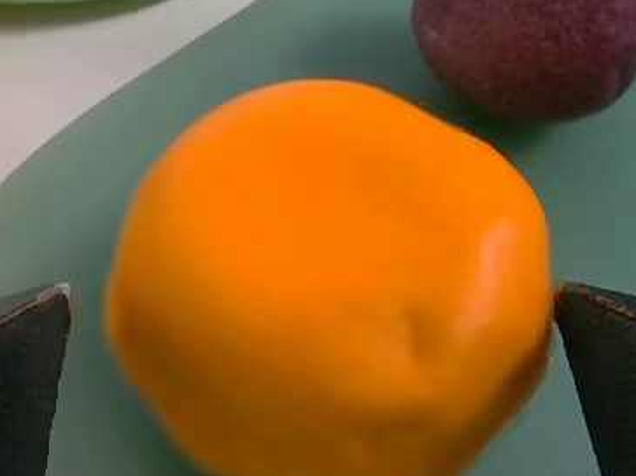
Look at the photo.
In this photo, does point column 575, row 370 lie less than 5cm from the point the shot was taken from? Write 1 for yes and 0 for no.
0
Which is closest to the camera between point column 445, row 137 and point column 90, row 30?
point column 445, row 137
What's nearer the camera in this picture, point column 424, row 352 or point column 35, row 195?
point column 424, row 352
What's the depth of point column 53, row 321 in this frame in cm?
9.1
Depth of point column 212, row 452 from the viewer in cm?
10.0
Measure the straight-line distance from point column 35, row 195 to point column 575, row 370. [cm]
12.9
